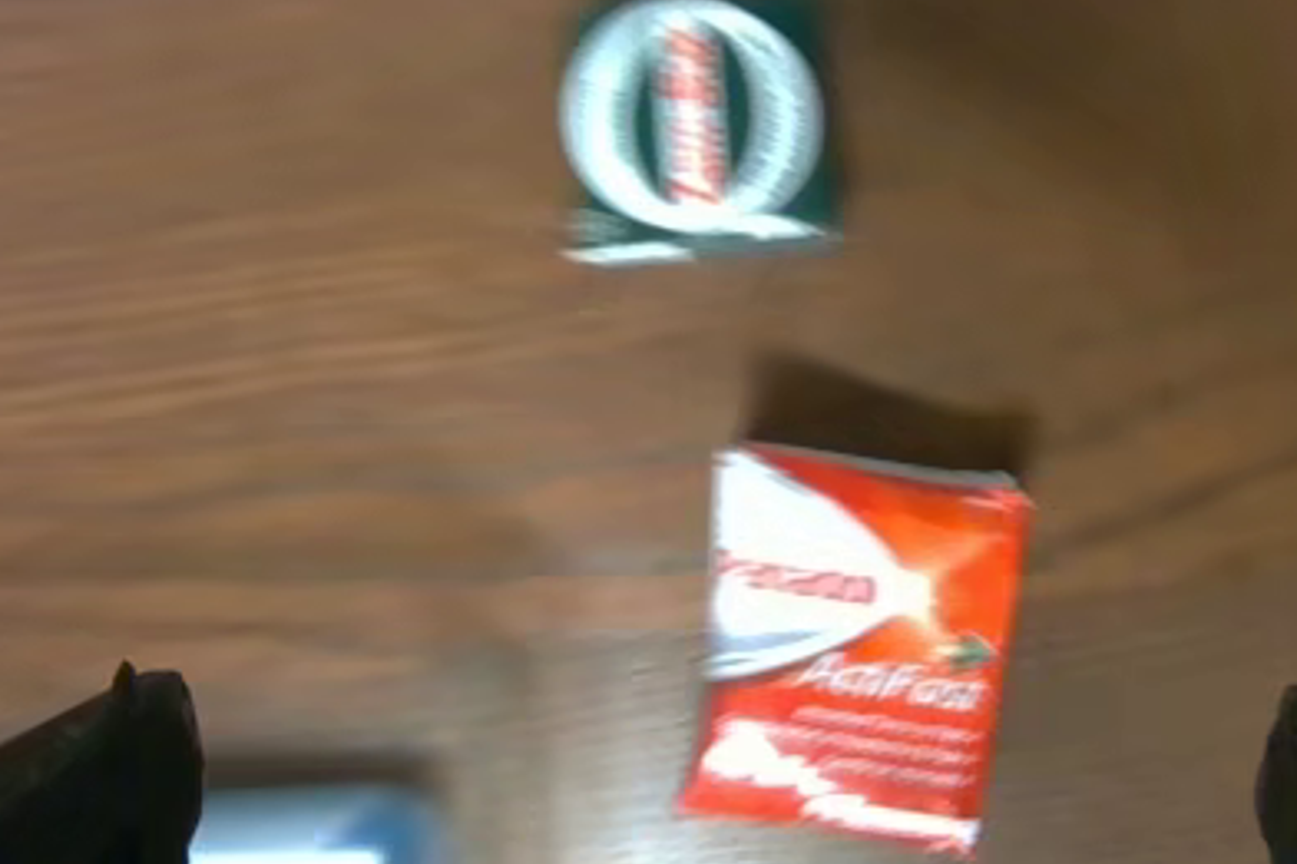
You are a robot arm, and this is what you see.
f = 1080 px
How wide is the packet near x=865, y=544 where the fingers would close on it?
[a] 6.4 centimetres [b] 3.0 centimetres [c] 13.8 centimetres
a

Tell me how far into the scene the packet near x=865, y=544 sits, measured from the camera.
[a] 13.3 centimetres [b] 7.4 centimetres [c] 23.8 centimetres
c

